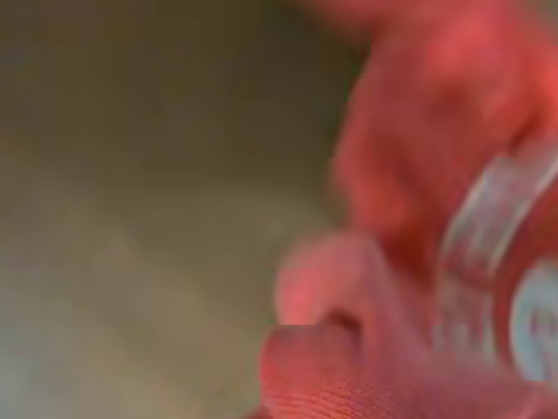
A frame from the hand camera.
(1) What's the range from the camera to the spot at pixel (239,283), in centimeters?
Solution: 32.4 centimeters
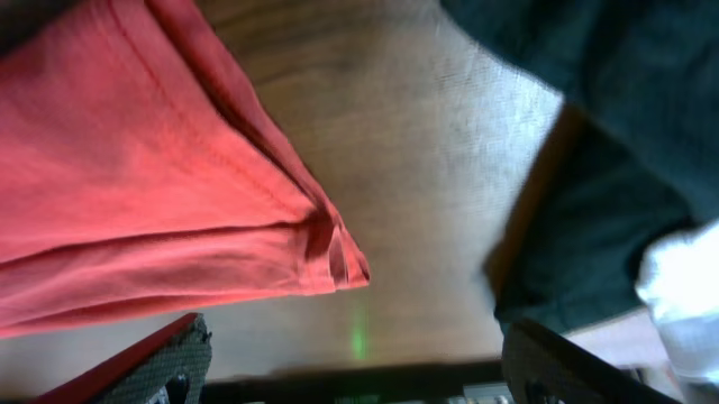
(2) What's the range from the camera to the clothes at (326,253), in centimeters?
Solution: 15.3 centimeters
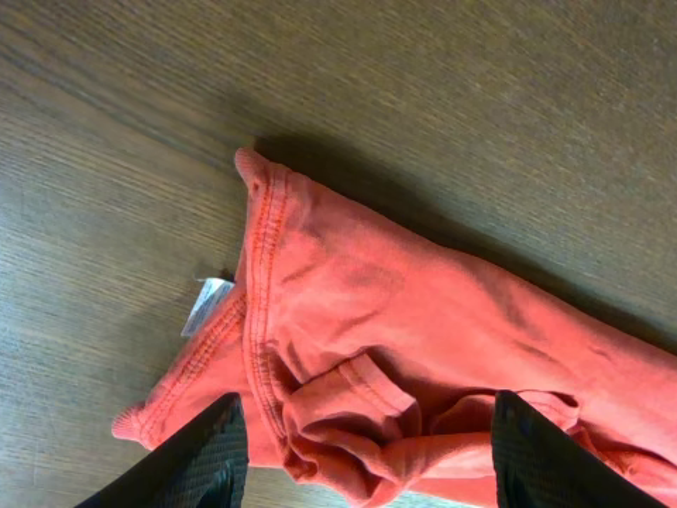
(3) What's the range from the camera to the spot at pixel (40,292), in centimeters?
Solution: 21.5 centimeters
